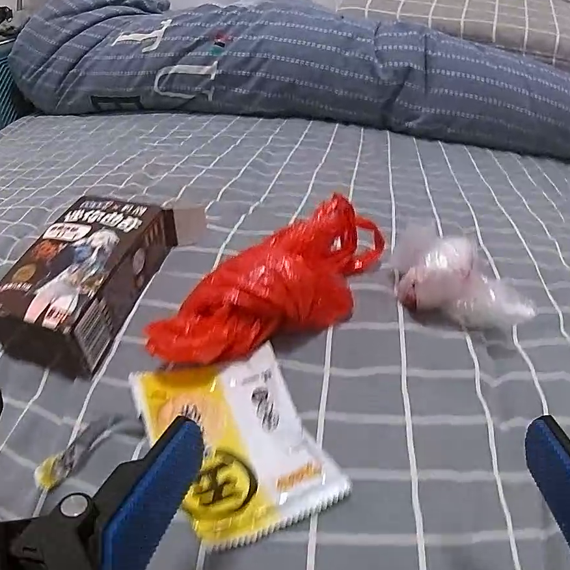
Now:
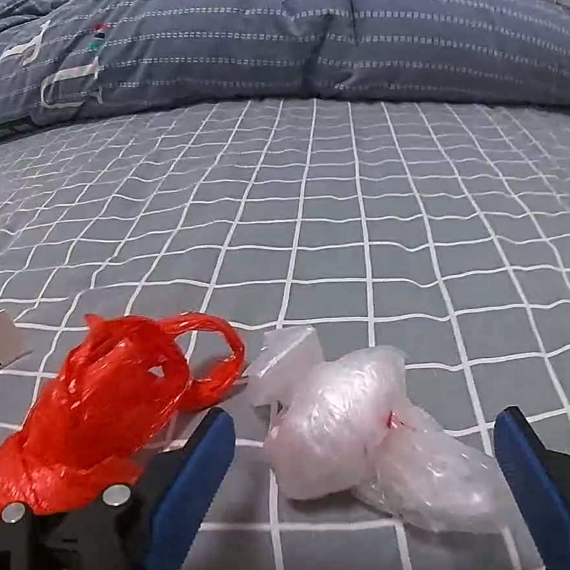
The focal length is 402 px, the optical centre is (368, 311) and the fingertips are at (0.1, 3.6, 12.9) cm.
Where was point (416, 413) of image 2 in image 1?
[482, 269]
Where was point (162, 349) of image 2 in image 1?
[349, 226]
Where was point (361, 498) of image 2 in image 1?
[449, 315]
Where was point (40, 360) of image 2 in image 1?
[219, 244]
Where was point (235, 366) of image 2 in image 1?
[375, 253]
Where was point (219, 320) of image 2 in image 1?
[373, 225]
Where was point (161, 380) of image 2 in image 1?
[338, 250]
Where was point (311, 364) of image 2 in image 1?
[429, 238]
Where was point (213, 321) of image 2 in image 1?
[370, 224]
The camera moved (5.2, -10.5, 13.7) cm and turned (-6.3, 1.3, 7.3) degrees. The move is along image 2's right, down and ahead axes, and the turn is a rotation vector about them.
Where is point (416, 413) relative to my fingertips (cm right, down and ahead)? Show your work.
Same point in image 1: (482, 269)
Lens distortion: small
Corrected for the turn = (482, 269) rotated by (6.3, -1.3, -7.3) degrees = (465, 210)
Disparity in y = 210 - 413 = -203 px
Pixels from centre = 210 - 311 = -101 px
Depth = (focal length * move down - pixels from centre * move ahead) / disparity = (402 * (-10.5) - (-101) * 13.7) / (-203) = (-4221 - (-1383.7)) / (-203) = -2837.3 / (-203) = 14.0 cm
Right of the camera ≈ 1.7 cm
Down from the camera ≈ 3.7 cm
Offset = (right, down, depth) - fingertips = (1.7, 3.7, 14.0) - (0.1, 3.6, 12.9) = (1.6, 0.1, 1.1) cm
Would closing now pinch that exact spot? maybe
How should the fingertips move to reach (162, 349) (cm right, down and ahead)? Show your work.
Same point in image 1: (349, 226)
Lens distortion: significant, but it mostly cancels in the depth
Corrected for the turn = (349, 226) rotated by (6.3, -1.3, -7.3) degrees = (325, 182)
Disparity in y = 182 - 349 = -167 px
Pixels from centre = 182 - 311 = -129 px
Depth = (focal length * move down - pixels from centre * move ahead) / disparity = (402 * (-10.5) - (-129) * 13.7) / (-167) = (-4221 - (-1767.3)) / (-167) = -2453.7 / (-167) = 14.7 cm
Right of the camera ≈ -8.3 cm
Down from the camera ≈ 1.5 cm
Offset = (right, down, depth) - fingertips = (-8.3, 1.5, 14.7) - (0.1, 3.6, 12.9) = (-8.4, -2.1, 1.8) cm
Would closing now pinch that exact spot? no
